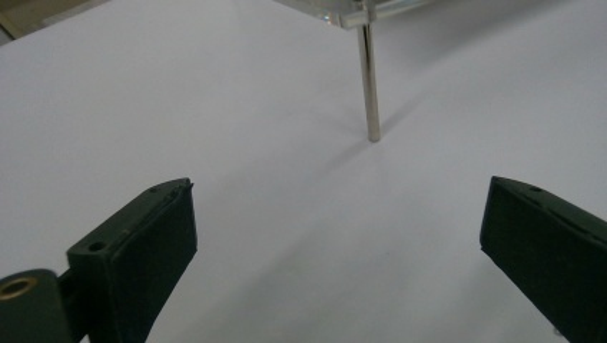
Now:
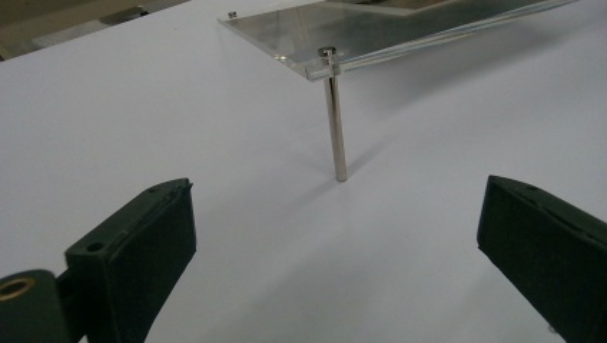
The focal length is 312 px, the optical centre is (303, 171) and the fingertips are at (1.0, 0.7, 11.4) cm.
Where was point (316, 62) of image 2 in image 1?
[350, 8]
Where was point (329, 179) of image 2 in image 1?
[361, 139]
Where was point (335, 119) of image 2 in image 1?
[369, 73]
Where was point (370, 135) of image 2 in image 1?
[403, 90]
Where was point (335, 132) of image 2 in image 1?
[369, 87]
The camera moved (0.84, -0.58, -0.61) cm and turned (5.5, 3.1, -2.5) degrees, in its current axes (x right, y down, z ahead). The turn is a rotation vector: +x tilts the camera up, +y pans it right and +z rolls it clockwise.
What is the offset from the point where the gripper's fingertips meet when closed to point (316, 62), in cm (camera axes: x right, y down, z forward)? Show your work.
Match in image 1: (350, 8)
Lens distortion: small
Without the rotation = (350, 8) rotated by (-5.5, -3.1, 2.5) degrees = (337, 47)
Parallax in x = 337 − 316 = 21 px
Pixels from centre = 337 − 303 = 34 px
Depth = (focal length × move right − pixels from centre × move ahead) / parallax = (312 × 0.84 − 34 × (-0.61)) / 21 = (262.08 − (-20.74)) / 21 = 282.82 / 21 = 13.5 cm
Right of the camera = (x − centre x) × depth / focal length = (316 − 303) × 13.5 / 312 = 0.6 cm
Down from the camera = (y − centre y) × depth / focal length = (62 − 171) × 13.5 / 312 = -4.7 cm
Offset = (right, down, depth) − fingertips = (0.6, -4.7, 13.5) − (1.0, 0.7, 11.4) = (-0.4, -5.4, 2.1) cm
Between the fingers? no
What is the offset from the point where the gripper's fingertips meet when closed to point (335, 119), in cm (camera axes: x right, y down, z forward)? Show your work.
Match in image 1: (369, 73)
Lens distortion: small
Without the rotation = (369, 73) rotated by (-5.5, -3.1, 2.5) degrees = (354, 108)
Parallax in x = 354 − 335 = 19 px
Pixels from centre = 354 − 303 = 51 px
Depth = (focal length × move right − pixels from centre × move ahead) / parallax = (312 × 0.84 − 51 × (-0.61)) / 19 = (262.08 − (-31.11)) / 19 = 293.19 / 19 = 15.4 cm
Right of the camera = (x − centre x) × depth / focal length = (335 − 303) × 15.4 / 312 = 1.6 cm
Down from the camera = (y − centre y) × depth / focal length = (119 − 171) × 15.4 / 312 = -2.6 cm
Offset = (right, down, depth) − fingertips = (1.6, -2.6, 15.4) − (1.0, 0.7, 11.4) = (0.6, -3.3, 4.0) cm
Between the fingers? no
